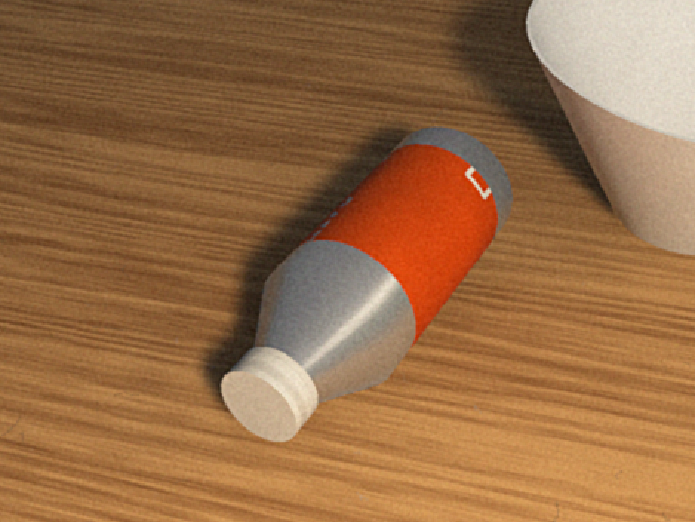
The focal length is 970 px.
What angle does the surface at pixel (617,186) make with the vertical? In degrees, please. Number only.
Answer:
32
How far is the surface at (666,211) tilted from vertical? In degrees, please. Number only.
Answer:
32
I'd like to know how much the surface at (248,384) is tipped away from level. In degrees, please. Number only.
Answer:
90
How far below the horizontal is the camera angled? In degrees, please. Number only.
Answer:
41
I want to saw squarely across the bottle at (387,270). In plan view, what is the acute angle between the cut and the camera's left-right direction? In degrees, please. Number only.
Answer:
28
